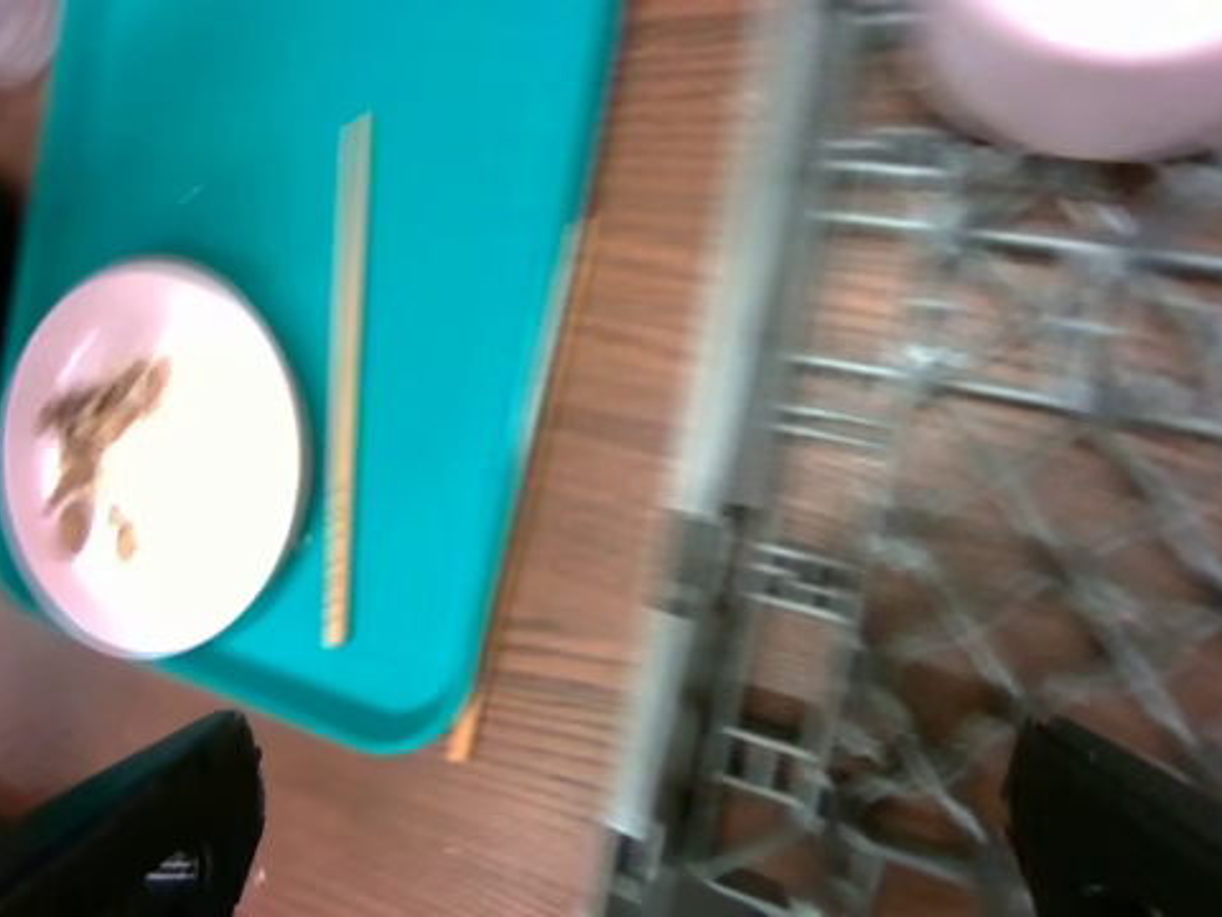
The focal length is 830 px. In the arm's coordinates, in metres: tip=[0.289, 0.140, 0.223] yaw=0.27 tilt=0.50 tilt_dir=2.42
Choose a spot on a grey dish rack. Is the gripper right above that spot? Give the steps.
Grey dish rack: pixel (1067, 482)
Spot straight below the gripper: (811, 538)
Gap right in the picture ~ 0.088 m
Gap up in the picture ~ 0.022 m
Picture right, in the arm's axes = (cos(yaw), sin(yaw)) = (cos(0.27), sin(0.27)) = (0.964, 0.267)
Picture up, in the arm's axes = (-sin(yaw), cos(yaw)) = (-0.267, 0.964)
Move = gap right * picture right + gap up * picture up = 0.088 * (0.964, 0.267) + 0.022 * (-0.267, 0.964) = (0.079, 0.045) m
New position = tip + move = (0.289, 0.140) + (0.079, 0.045) = (0.368, 0.185) m
Distance to move = sqrt(0.079**2 + 0.045**2) = 0.091 m
Lined up (within 0.02 m)? 0.091 >= 0.02, so no
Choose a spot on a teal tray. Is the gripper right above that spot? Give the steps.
Teal tray: pixel (210, 87)
Spot straight below the gripper: (811, 538)
Gap right in the picture ~ -0.293 m
Gap up in the picture ~ 0.211 m
Picture right, in the arm's axes = (cos(yaw), sin(yaw)) = (cos(0.27), sin(0.27)) = (0.964, 0.267)
Picture up, in the arm's axes = (-sin(yaw), cos(yaw)) = (-0.267, 0.964)
Move = gap right * picture right + gap up * picture up = -0.293 * (0.964, 0.267) + 0.211 * (-0.267, 0.964) = (-0.339, 0.125) m
New position = tip + move = (0.289, 0.140) + (-0.339, 0.125) = (-0.050, 0.265) m
Distance to move = sqrt((-0.339)**2 + 0.125**2) = 0.361 m
Lined up (within 0.02 m)? 0.361 >= 0.02, so no
